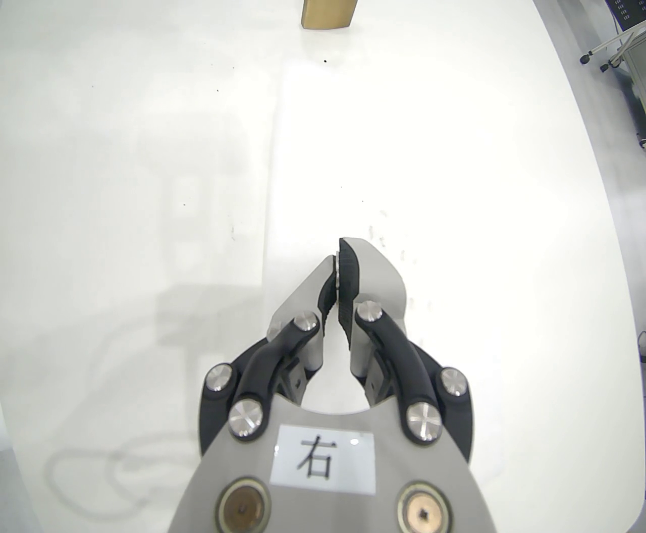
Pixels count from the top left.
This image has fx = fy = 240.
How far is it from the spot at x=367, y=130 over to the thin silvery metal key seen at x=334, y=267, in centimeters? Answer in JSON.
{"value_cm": 12.9}
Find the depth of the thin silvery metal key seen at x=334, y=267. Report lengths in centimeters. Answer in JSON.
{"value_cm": 11.8}
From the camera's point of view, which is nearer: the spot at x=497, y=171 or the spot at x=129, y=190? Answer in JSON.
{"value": "spot at x=129, y=190"}
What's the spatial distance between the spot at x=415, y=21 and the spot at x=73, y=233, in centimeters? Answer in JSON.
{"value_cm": 32.9}
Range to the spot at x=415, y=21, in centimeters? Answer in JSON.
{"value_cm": 22.0}
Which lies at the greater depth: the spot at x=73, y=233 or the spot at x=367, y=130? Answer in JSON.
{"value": "spot at x=367, y=130"}
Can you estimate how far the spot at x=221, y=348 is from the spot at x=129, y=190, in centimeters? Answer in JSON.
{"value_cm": 11.6}
